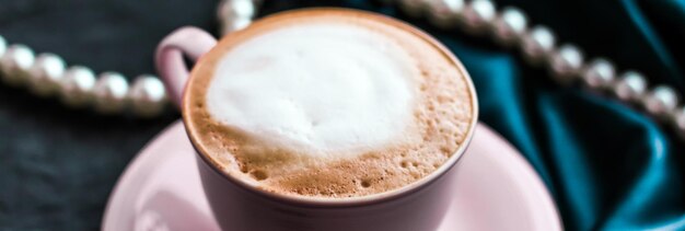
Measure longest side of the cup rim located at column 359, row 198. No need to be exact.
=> 8 cm.
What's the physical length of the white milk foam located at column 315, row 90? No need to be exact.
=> 6 cm.
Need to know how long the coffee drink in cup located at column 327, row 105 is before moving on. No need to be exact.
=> 8 cm.
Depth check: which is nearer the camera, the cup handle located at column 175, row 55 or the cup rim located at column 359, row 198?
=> The cup rim.
